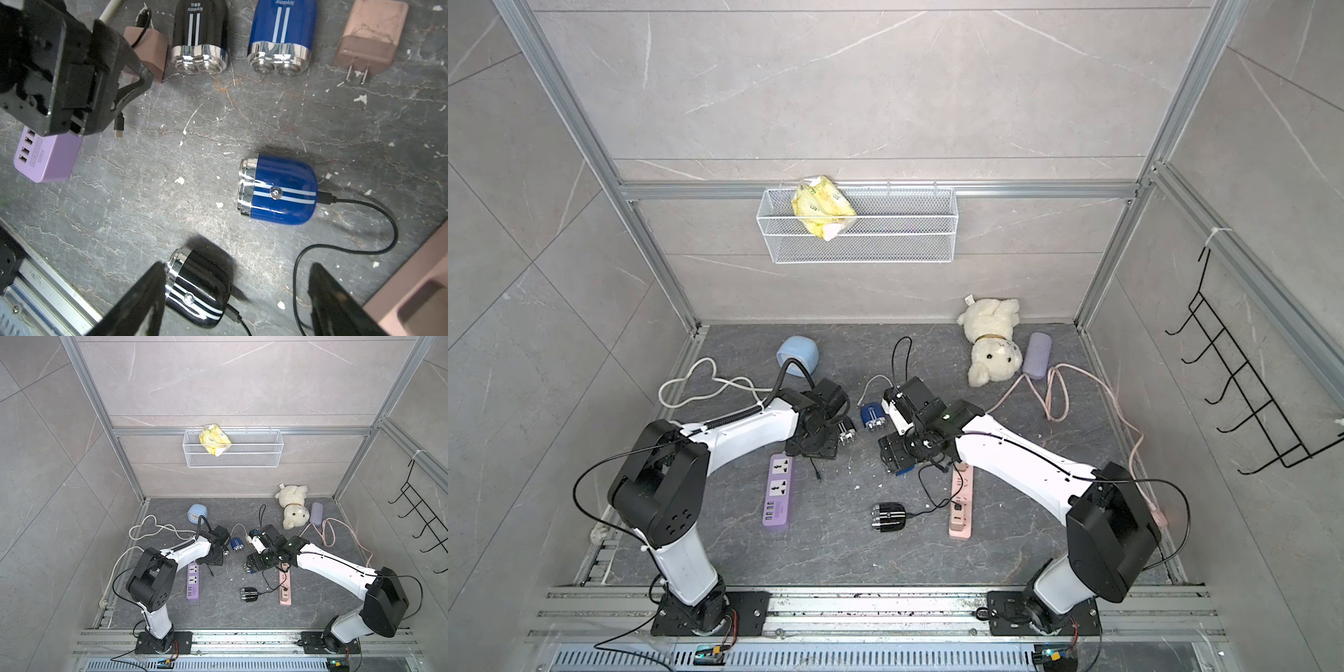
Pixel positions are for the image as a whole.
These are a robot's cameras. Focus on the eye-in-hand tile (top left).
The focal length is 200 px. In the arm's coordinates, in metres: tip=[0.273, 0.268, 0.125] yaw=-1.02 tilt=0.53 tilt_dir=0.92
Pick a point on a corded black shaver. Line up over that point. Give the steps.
Corded black shaver: at (199, 290)
Spot straight below the gripper: (260, 220)
Error right in the picture ~ -0.060 m
Error up in the picture ~ -0.067 m
Picture right, in the arm's axes = (cos(yaw), sin(yaw)) = (cos(-1.02), sin(-1.02)) = (0.523, -0.852)
Picture up, in the arm's axes = (-sin(yaw), cos(yaw)) = (0.852, 0.523)
Move = error right * picture right + error up * picture up = -0.060 * (0.523, -0.852) + (-0.067) * (0.852, 0.523) = (-0.088, 0.016) m
New position = tip + move = (0.273, 0.268) + (-0.088, 0.016) = (0.185, 0.284) m
Length of the move = sqrt((-0.088)**2 + 0.016**2) = 0.089 m
Lined up before the move (within 0.02 m)? 0.089 >= 0.02, so no
